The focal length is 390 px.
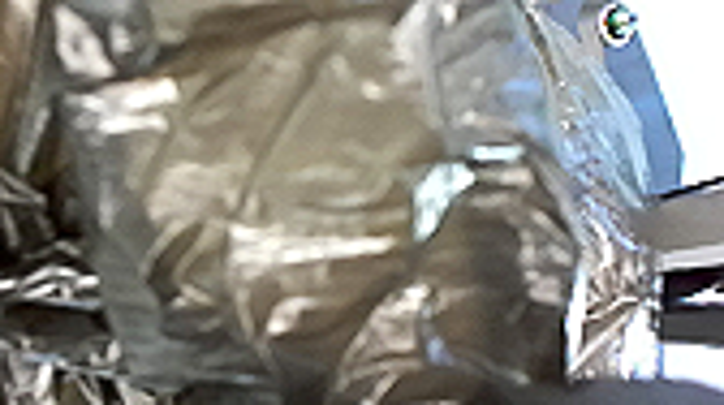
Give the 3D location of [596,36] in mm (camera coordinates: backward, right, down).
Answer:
(-533, 320, -227)

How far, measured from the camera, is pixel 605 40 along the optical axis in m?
0.532

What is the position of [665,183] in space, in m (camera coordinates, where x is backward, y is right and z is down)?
(-0.539, 0.419, -0.027)

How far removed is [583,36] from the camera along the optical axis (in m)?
0.528

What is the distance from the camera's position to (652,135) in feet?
1.780

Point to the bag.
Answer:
(290,161)

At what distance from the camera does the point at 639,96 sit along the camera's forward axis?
0.544 metres

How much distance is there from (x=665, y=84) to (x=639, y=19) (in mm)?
100

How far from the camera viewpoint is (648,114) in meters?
0.544

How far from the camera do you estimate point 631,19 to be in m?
0.535

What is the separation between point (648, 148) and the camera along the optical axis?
0.538 metres

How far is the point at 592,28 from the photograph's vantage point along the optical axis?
53.2 centimetres

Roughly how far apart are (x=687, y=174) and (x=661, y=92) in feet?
0.400
